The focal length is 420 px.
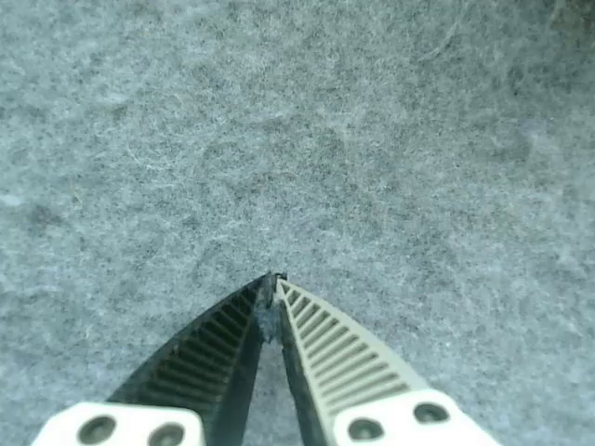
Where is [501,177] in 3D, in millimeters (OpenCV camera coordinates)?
(66, -15, 137)

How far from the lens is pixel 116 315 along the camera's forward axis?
131mm

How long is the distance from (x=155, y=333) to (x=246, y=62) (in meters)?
0.091

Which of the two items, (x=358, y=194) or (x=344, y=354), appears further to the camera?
(x=358, y=194)

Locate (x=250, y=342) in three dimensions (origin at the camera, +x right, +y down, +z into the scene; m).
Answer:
(-0.012, 0.030, 0.107)

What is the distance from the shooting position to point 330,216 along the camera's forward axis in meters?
0.135

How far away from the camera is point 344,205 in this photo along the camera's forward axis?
13.6 centimetres

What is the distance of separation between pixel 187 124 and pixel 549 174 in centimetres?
11.9

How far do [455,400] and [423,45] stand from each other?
0.115 meters

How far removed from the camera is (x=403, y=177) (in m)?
0.136

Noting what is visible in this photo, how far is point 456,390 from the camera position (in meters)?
0.132

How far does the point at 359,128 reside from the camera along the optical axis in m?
0.137

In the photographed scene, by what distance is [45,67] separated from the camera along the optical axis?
136 mm

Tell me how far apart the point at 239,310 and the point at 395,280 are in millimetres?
52

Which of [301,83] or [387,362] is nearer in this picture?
[387,362]

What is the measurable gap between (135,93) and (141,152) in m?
0.020

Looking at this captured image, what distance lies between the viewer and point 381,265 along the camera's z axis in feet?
0.441

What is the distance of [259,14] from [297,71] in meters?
0.023

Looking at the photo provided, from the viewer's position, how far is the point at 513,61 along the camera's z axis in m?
0.139

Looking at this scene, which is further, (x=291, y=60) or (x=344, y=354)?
(x=291, y=60)

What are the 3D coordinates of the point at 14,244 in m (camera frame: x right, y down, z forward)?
(-0.088, 0.007, 0.130)
